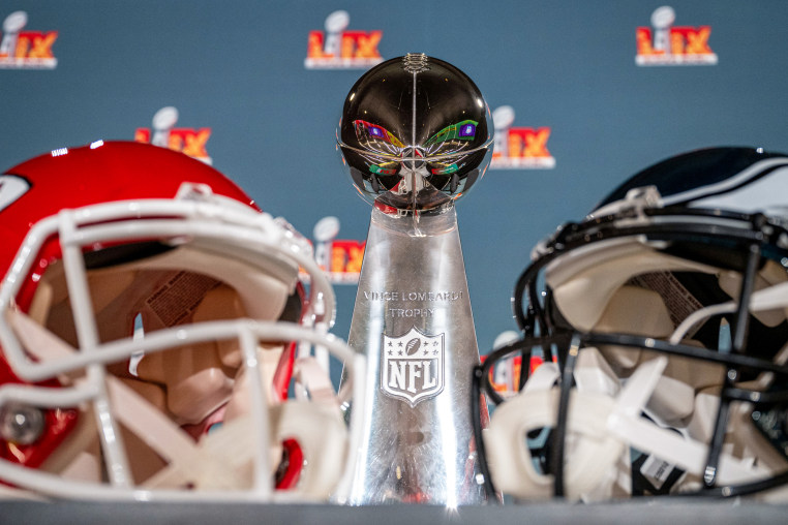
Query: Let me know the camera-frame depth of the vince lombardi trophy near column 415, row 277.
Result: 53.5 inches
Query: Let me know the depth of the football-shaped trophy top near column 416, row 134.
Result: 51.8 inches
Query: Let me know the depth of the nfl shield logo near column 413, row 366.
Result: 51.6 inches
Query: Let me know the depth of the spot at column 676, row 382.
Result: 46.9 inches
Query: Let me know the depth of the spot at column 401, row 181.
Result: 52.9 inches
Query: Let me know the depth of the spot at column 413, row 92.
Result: 52.7 inches
